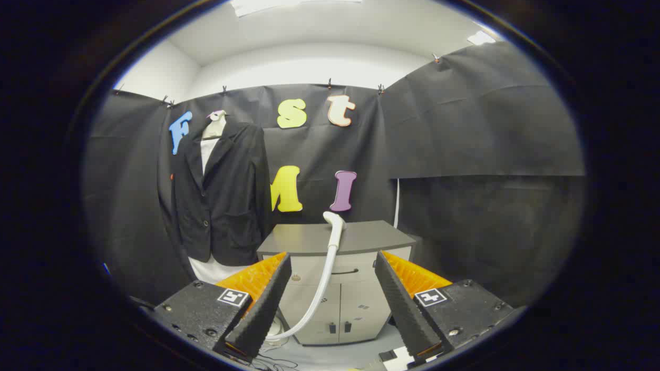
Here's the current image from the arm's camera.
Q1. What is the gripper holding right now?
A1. Nothing, it's empty

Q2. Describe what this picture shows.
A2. A wide-angle view past two open gripper jaws shows a dark jacket on a hanger, a small cabinet with a white hose and nozzle resting against it, and colourful letters on black curtains.

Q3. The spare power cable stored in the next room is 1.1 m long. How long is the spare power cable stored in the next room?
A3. The spare power cable is 1.1 m long.

Q4. Is it more than 780 mm from the camera to the grey cabinet at pixel [367, 236]? Return a boolean.
A4. false

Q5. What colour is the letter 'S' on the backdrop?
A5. The letter 'S' is yellow.

